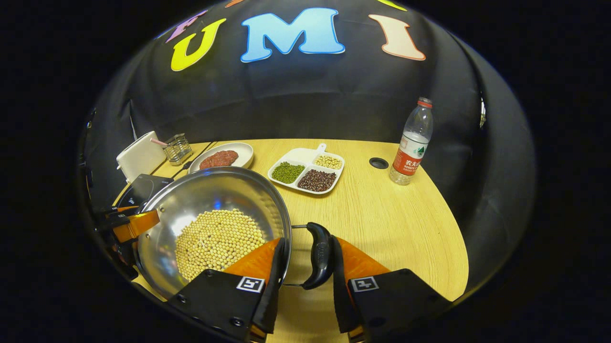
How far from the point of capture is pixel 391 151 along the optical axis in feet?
1.528

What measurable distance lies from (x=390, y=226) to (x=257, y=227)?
22.7 cm

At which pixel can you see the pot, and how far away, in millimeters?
(205, 195), 238 millimeters

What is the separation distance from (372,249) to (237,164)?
41.2 centimetres

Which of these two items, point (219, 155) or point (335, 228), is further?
point (219, 155)

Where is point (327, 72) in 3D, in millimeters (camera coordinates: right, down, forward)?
(69, -382, 393)

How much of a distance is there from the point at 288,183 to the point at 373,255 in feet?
0.768

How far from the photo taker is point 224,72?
1.309ft

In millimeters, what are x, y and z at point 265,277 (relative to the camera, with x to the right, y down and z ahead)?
(-26, 73, 74)

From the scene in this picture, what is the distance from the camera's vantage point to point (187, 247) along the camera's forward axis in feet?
0.564

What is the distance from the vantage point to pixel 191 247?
0.571 ft

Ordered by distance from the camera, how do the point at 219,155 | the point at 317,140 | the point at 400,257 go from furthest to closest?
1. the point at 317,140
2. the point at 219,155
3. the point at 400,257

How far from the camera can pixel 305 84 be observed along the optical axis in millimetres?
431

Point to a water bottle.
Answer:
(411,143)

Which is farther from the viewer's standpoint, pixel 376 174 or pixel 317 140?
pixel 317 140

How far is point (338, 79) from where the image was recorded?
1.333ft

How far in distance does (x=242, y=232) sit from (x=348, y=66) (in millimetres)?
577

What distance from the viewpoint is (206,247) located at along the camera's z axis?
0.180 metres

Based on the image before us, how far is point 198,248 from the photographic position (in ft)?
0.574
